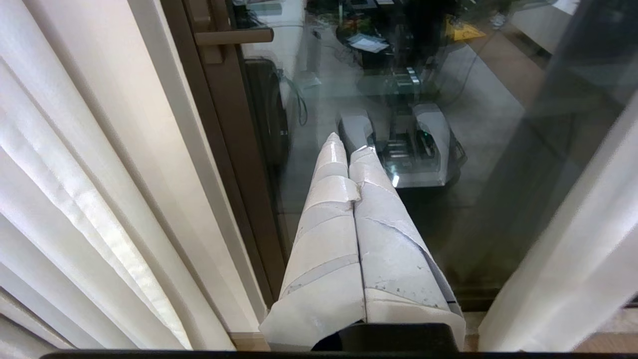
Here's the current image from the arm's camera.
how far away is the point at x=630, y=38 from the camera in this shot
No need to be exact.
Its depth is about 22 in.
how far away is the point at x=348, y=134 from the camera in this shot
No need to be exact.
Its depth is about 28 in.
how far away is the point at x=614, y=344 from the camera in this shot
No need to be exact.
Its depth is about 44 in.
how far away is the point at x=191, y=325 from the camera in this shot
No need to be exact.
Its depth is about 32 in.
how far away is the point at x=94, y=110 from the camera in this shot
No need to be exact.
Its depth is about 20 in.
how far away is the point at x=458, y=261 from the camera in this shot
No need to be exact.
Its depth is about 42 in.
